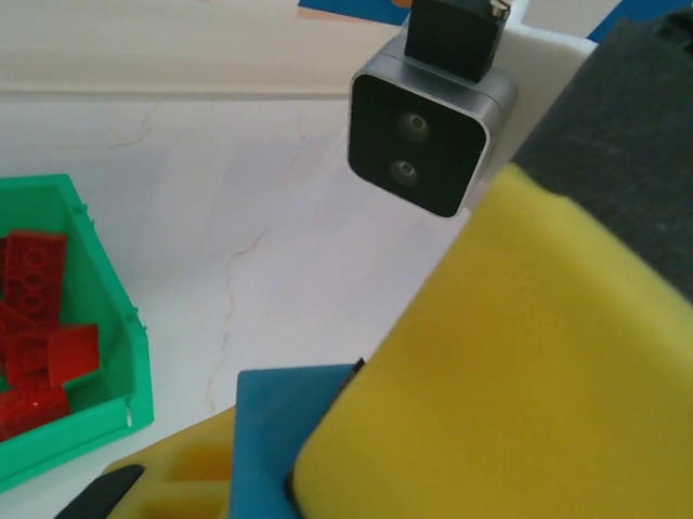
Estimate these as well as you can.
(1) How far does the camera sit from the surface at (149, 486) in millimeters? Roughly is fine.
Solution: about 58 mm
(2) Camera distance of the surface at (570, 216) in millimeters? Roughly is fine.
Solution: about 36 mm
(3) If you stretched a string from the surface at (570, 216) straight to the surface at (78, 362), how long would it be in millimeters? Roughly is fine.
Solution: about 310 mm
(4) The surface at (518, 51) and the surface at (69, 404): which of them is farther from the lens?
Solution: the surface at (69, 404)
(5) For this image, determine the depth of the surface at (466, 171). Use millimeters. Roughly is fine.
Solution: about 121 mm
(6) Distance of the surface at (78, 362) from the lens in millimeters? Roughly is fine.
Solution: about 270 mm
